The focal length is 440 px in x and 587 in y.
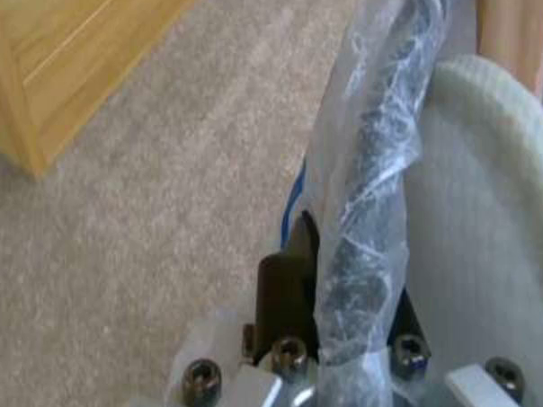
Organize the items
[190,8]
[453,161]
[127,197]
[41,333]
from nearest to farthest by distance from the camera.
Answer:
[453,161] → [41,333] → [127,197] → [190,8]

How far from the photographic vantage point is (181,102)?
1.770 ft

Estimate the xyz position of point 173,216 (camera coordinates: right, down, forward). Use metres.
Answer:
(-0.105, 0.012, 0.467)

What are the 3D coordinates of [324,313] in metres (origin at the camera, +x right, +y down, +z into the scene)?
(0.013, 0.020, 0.106)

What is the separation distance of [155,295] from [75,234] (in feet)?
0.313

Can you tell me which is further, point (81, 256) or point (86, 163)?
point (86, 163)

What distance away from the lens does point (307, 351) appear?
10.4 centimetres

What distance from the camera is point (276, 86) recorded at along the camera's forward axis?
1.907 ft

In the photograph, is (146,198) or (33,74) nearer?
(33,74)

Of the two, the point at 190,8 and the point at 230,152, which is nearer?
the point at 230,152

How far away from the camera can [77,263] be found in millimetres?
426

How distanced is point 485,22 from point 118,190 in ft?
1.362

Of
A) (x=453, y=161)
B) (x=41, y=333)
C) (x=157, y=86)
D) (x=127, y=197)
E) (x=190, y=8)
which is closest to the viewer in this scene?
(x=453, y=161)

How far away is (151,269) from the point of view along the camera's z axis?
0.436 meters

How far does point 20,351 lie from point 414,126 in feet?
1.275

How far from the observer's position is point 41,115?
43.2 cm

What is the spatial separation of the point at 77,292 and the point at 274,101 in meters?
0.293

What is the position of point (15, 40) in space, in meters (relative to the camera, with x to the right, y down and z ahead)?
(-0.239, -0.113, 0.416)

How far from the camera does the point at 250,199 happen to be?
49.5 centimetres

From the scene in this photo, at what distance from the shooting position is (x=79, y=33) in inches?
17.32

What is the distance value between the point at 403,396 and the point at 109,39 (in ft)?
1.553

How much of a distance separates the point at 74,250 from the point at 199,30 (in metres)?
0.289

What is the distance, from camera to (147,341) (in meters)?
0.403
